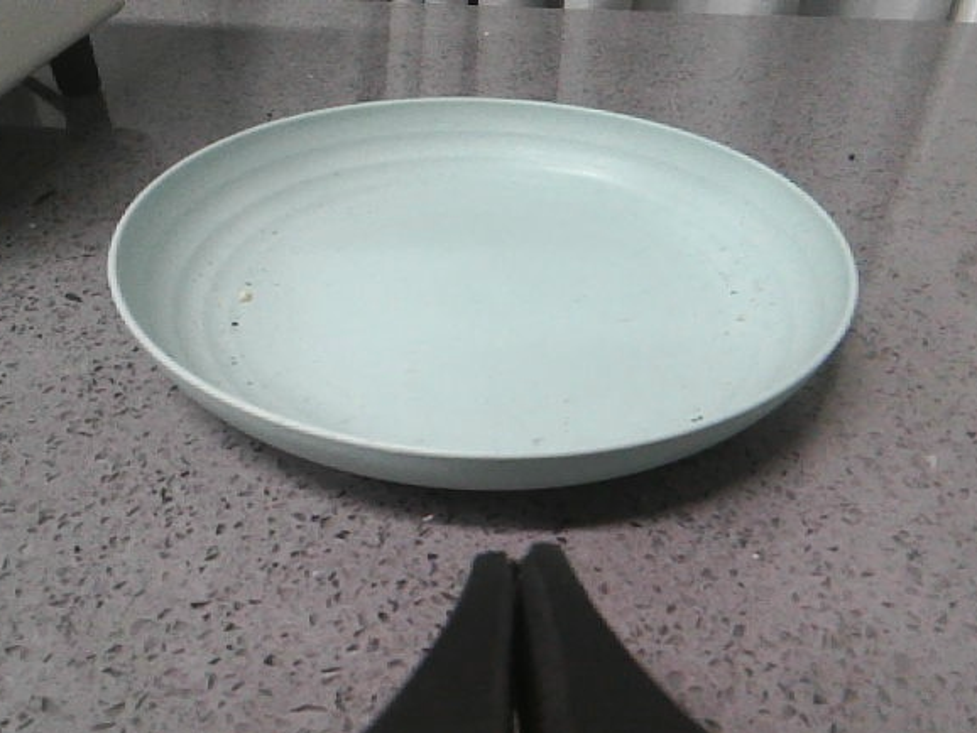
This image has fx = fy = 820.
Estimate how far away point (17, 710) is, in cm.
14.7
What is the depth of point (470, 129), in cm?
32.2
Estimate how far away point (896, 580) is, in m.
0.180
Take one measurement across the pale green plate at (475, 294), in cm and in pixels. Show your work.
True span ~ 18.7 cm
Opposite edges: (114, 293), (856, 293)
Span in the image = 856 - 114 = 742 px
